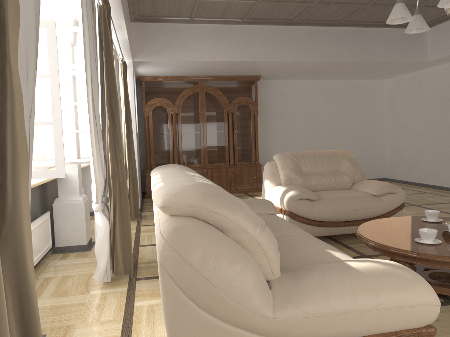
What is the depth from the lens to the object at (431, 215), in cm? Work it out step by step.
Edges: (424, 212), (439, 212)
Physical size across the line of sight ≈ 11.6 cm
Size in the image = 439 - 424 = 15 px
Focal length ≈ 390 px
Distance = focal length · physical size / size in the image = 390 · 11.6 / 15 = 301.6 cm
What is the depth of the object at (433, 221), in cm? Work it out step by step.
Edges: (421, 219), (443, 220)
Physical size across the line of sight ≈ 16.9 cm
Size in the image = √((443 - 421)² + (220 - 219)²) = 22 px
Distance = focal length · physical size / size in the image = 390 · 16.9 / 22 = 299.6 cm
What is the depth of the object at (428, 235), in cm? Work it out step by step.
Edges: (419, 233), (437, 233)
Physical size across the line of sight ≈ 11.1 cm
Size in the image = 437 - 419 = 18 px
Distance = focal length · physical size / size in the image = 390 · 11.1 / 18 = 240.5 cm
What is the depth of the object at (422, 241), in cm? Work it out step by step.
Edges: (414, 240), (441, 242)
Physical size across the line of sight ≈ 16.9 cm
Size in the image = √((441 - 414)² + (242 - 240)²) = 27 px
Distance = focal length · physical size / size in the image = 390 · 16.9 / 27 = 244.1 cm
